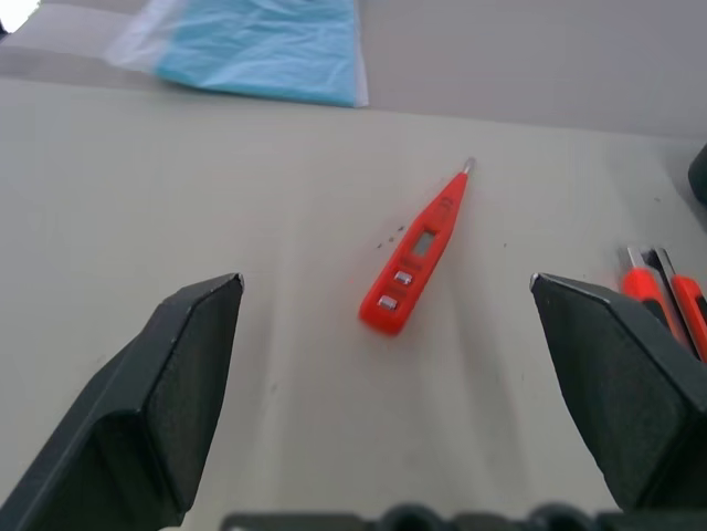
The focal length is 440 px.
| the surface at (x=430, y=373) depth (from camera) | 0.16 m |
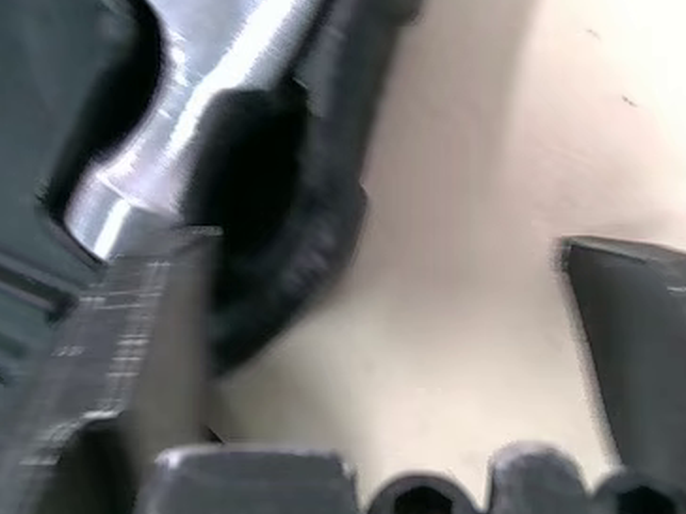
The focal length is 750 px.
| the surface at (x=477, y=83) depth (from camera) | 0.11 m |
